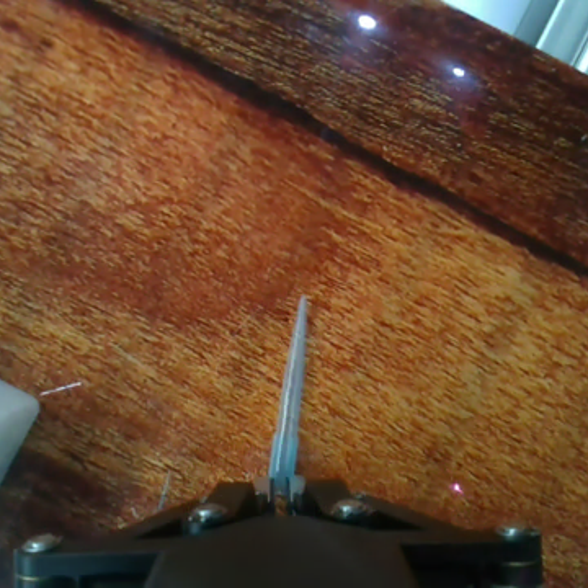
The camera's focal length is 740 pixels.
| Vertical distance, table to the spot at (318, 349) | 0.0 centimeters. |
